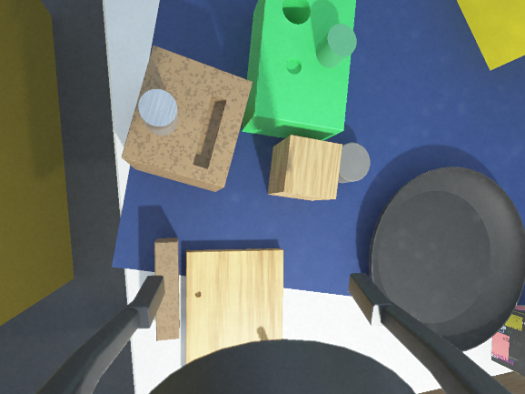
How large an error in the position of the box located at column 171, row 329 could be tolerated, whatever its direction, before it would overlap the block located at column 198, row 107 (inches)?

1.9

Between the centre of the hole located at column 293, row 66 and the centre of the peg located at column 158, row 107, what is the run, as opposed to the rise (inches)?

4.4

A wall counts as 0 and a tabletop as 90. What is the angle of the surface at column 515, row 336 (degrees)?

0

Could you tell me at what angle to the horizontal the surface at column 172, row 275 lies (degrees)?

1

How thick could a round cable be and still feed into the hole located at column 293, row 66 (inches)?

0.5

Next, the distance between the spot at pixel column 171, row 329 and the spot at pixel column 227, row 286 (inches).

2.3

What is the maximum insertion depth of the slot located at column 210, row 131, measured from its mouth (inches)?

0.4

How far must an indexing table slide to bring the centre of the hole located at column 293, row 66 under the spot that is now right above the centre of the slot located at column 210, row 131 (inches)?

3.5

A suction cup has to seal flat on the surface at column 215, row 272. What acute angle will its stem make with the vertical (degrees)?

0

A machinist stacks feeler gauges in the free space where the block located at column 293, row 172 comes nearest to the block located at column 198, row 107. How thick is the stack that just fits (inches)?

1.6

